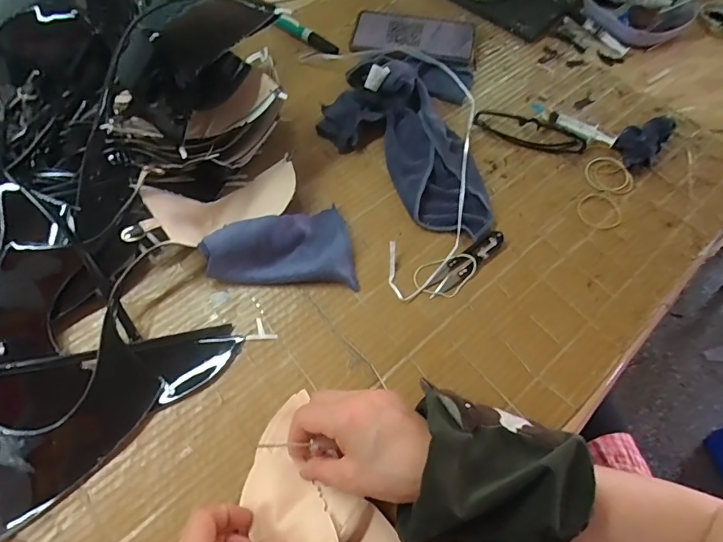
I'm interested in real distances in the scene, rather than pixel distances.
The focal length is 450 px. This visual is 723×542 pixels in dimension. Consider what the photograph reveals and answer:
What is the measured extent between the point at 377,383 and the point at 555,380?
16.4 centimetres

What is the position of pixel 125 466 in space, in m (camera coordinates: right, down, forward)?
(-0.192, 0.160, 0.373)

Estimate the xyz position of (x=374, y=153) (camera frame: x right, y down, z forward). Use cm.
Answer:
(1.5, -13.7, 52.9)

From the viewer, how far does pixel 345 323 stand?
17.17 inches

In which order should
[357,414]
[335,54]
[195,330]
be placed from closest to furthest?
[357,414] < [195,330] < [335,54]

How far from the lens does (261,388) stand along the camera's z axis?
0.403 metres

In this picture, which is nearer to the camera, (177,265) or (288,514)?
(288,514)

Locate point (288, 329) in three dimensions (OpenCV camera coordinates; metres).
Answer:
(-0.068, 0.056, 0.429)

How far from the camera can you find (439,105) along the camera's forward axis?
1.917 ft

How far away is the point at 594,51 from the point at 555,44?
0.059m

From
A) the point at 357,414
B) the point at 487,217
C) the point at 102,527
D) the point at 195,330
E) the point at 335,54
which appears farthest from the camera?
the point at 335,54

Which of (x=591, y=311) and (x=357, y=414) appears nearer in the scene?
(x=357, y=414)

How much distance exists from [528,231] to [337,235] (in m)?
0.210

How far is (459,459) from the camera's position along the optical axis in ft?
0.967

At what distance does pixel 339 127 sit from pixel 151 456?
1.268 feet

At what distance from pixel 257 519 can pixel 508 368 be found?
250 millimetres

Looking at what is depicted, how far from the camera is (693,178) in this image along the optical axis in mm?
543

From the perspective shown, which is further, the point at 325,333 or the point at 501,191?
the point at 501,191

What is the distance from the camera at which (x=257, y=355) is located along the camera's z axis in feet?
1.364

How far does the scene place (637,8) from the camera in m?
0.620

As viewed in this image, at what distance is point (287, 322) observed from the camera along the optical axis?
0.433 metres

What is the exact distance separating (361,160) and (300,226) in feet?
0.396

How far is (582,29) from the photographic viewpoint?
2.119 ft
